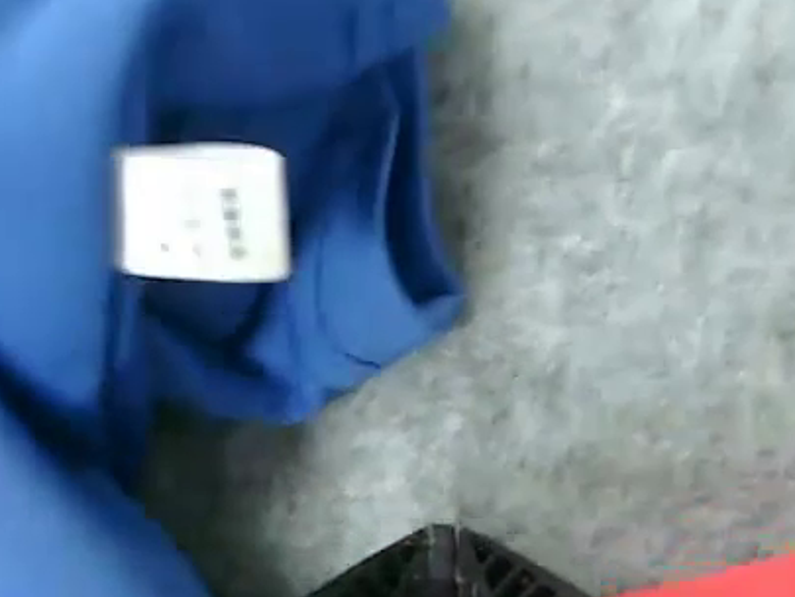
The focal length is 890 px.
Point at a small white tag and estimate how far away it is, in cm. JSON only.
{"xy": [203, 213], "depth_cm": 8.7}
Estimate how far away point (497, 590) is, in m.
0.113
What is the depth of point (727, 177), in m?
0.118
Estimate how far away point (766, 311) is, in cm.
12.0
